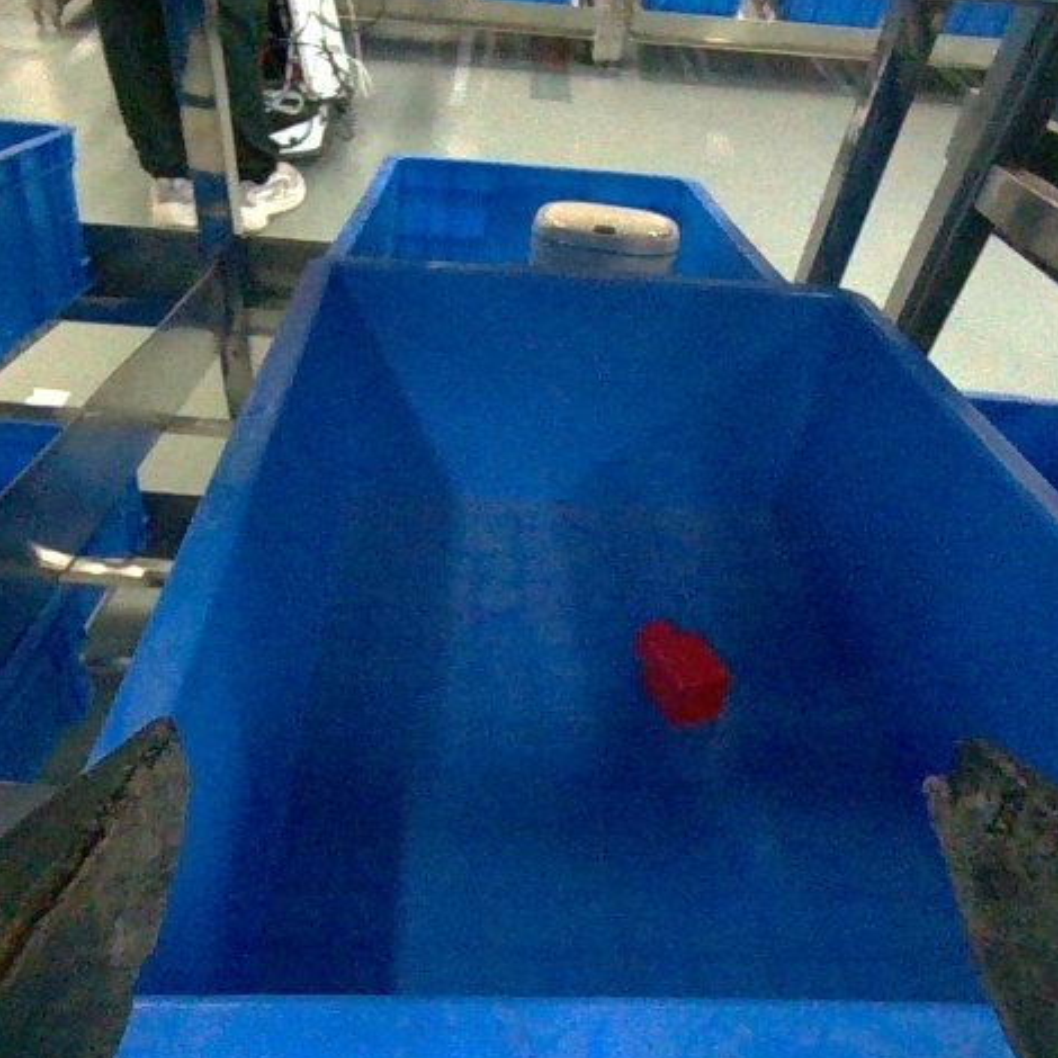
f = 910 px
The red brick at (680, 674): how long?
Answer: 64 mm
What does the red brick at (680, 674) measure across?
Answer: 46 mm
From the camera, how far is the red brick at (680, 674)?
Answer: 485 mm
